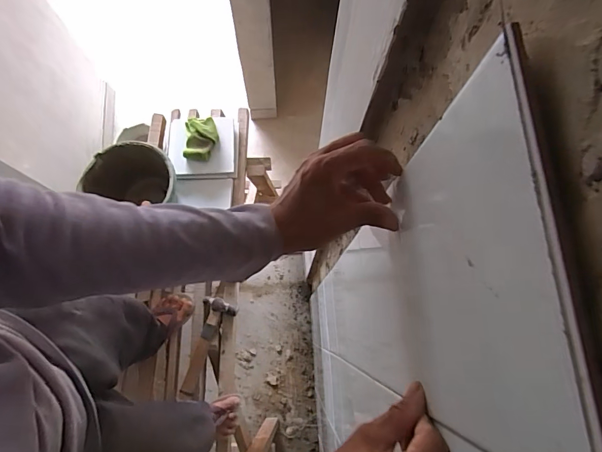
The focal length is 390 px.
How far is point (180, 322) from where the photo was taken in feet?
3.854

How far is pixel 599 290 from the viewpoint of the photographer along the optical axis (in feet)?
0.485

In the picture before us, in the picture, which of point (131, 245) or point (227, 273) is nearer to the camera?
point (131, 245)

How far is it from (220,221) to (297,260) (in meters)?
1.669

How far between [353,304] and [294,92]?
3.870ft

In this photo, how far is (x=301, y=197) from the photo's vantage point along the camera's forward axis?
346mm

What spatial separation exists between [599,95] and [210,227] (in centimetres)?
26.8

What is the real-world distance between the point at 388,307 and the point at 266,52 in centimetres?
133.9

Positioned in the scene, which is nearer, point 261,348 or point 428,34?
point 428,34

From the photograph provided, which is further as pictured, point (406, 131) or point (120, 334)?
point (120, 334)

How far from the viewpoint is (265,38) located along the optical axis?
1707 millimetres

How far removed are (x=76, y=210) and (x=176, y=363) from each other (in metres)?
1.000

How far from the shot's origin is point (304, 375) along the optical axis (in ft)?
6.238

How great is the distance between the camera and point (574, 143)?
15.7 centimetres

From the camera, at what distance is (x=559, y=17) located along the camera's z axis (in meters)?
0.167

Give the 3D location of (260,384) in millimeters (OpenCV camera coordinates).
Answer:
(-195, 766, 1894)

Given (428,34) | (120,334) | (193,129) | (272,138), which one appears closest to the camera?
(428,34)

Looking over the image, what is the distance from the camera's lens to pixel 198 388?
1109 mm

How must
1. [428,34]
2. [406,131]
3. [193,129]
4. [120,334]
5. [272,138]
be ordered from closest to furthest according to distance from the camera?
[428,34] → [406,131] → [120,334] → [193,129] → [272,138]

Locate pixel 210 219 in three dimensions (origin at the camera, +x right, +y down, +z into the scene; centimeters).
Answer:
(-7.7, -0.5, 33.5)

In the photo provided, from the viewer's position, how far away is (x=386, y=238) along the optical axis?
197.4 cm

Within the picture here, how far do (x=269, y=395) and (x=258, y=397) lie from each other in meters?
0.054

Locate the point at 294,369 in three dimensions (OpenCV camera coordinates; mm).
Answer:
(-31, 698, 1911)
